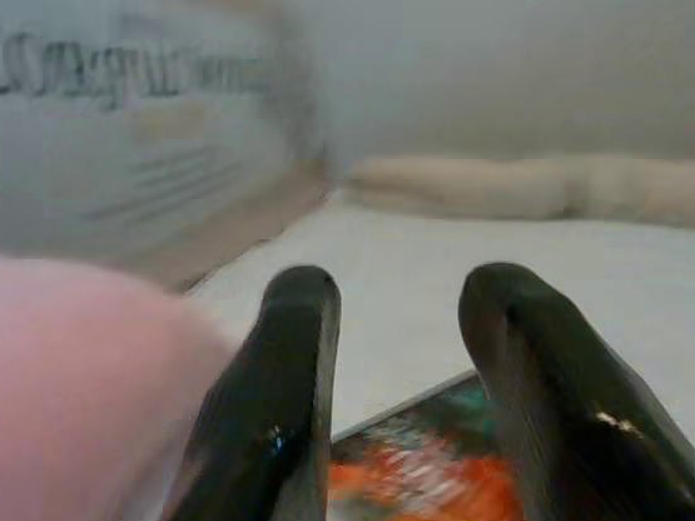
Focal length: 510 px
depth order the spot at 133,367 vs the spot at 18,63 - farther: The spot at 18,63.
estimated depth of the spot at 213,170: 84 centimetres.
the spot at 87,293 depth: 32 centimetres.
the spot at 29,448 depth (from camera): 22 centimetres.
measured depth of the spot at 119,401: 27 centimetres.
